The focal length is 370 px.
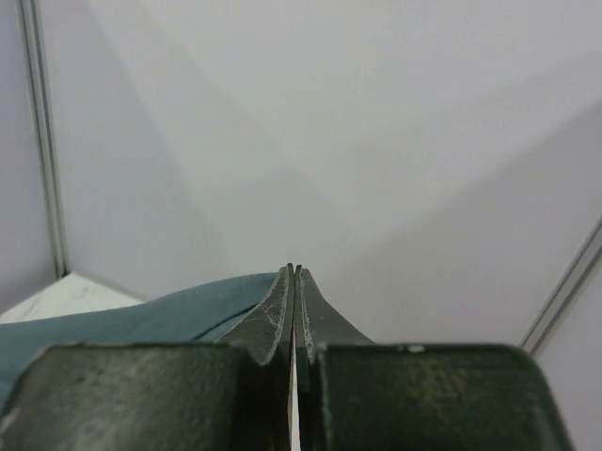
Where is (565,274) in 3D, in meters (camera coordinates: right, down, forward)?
(0.488, 0.089, 0.666)

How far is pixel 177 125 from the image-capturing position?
0.808 meters

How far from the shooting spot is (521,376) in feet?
0.105

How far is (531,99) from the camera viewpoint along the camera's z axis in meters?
0.584

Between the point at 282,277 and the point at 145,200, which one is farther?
the point at 145,200

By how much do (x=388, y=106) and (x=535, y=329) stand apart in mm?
523

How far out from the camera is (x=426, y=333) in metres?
0.801

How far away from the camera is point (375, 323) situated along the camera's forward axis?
2.733ft

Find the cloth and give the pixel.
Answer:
[160, 315]

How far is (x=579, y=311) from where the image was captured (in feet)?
2.104

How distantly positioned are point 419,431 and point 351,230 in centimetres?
74.7

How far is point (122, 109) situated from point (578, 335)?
1.017 meters

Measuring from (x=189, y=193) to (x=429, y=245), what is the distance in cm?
54.6

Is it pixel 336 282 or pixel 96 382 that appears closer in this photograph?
pixel 96 382

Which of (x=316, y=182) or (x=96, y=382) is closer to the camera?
(x=96, y=382)

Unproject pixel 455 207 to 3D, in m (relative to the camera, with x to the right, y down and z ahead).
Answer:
(0.292, -0.036, 0.684)

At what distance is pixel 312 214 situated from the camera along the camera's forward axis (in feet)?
2.570

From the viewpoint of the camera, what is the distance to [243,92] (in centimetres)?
73.3
